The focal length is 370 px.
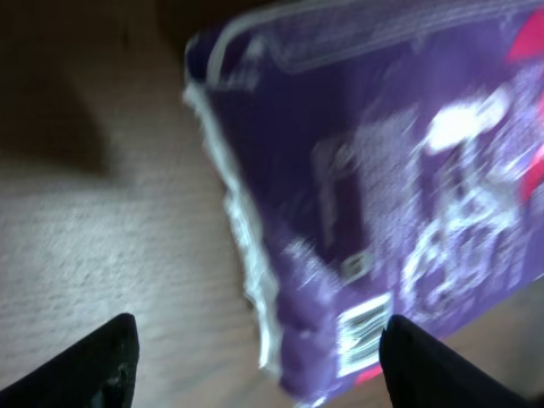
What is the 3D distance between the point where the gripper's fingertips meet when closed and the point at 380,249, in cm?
4.3

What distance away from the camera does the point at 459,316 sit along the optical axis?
0.140 meters

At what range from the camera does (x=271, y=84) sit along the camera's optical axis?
82 mm

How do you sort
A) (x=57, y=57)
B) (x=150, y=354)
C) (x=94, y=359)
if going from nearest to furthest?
1. (x=94, y=359)
2. (x=57, y=57)
3. (x=150, y=354)

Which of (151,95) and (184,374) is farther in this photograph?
(184,374)

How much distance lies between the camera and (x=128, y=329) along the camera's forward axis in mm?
94

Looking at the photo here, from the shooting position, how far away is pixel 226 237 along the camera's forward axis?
0.150m

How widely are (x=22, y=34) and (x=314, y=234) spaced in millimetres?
95

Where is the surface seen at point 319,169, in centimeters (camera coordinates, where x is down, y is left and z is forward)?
(-0.9, -1.1, 9.1)

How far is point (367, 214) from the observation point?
100mm

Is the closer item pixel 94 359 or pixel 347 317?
pixel 94 359

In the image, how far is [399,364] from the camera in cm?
8.6

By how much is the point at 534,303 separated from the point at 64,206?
347 millimetres

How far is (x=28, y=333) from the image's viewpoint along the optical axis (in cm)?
12.9

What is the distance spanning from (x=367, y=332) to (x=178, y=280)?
75 millimetres

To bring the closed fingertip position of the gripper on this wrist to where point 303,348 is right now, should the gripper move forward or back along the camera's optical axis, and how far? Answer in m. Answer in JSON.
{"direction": "forward", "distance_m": 0.025}

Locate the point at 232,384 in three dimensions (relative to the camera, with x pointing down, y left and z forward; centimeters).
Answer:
(9.3, 2.0, 18.9)

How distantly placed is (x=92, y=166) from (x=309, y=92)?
0.075 m

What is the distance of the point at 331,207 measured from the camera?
9.6 cm

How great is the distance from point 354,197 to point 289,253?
0.023m

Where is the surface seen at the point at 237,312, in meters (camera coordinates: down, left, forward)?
(0.050, 0.016, 0.169)

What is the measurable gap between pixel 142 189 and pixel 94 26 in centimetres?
5.2

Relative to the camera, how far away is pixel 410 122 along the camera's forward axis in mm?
96

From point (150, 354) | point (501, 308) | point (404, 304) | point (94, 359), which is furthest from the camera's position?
point (501, 308)

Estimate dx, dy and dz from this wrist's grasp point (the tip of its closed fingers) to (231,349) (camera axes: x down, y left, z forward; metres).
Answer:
(0.037, 0.015, 0.083)

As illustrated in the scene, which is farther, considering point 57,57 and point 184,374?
point 184,374

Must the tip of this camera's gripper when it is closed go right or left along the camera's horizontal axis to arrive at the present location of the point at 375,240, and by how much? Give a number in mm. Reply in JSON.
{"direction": "right", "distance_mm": 34}
